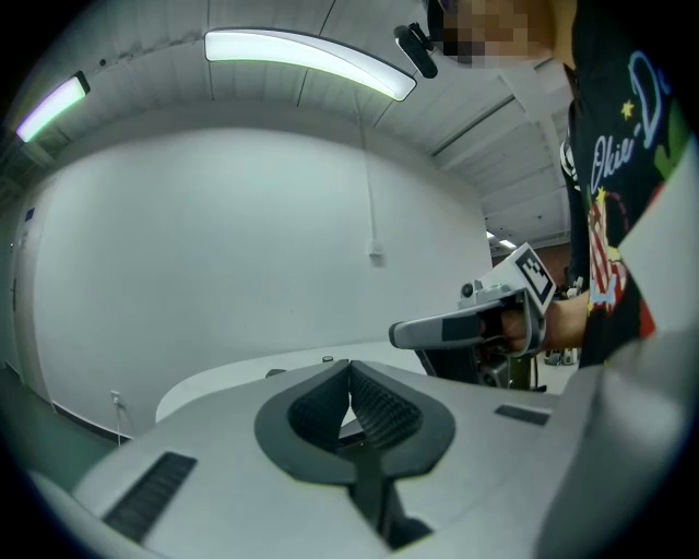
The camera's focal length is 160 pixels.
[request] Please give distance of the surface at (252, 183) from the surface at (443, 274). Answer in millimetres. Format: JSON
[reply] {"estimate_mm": 1590}
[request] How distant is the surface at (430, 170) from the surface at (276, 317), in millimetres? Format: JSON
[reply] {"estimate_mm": 1968}
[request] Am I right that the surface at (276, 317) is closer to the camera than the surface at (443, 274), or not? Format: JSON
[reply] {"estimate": true}
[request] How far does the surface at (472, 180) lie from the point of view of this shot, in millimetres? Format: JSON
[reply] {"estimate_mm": 1861}
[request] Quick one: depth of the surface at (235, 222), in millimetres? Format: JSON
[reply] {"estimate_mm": 749}
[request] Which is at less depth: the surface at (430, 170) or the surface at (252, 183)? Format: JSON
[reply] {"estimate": "surface at (252, 183)"}
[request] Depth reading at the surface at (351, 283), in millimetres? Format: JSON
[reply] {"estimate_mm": 980}
